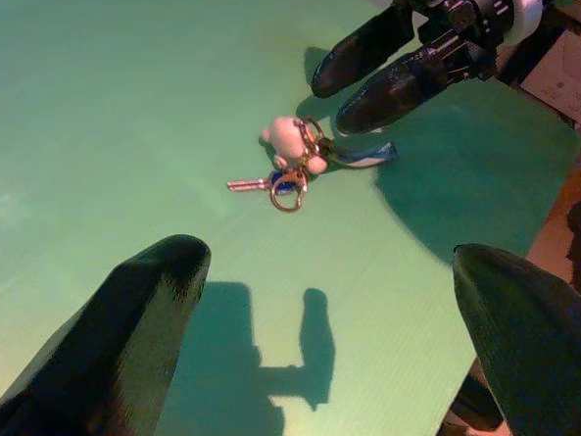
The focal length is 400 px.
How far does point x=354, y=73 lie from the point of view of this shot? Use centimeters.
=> 26.5 centimeters
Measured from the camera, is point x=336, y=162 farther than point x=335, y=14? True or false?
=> false
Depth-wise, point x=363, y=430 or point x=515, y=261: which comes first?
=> point x=515, y=261
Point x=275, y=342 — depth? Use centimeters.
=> 21.9 centimeters
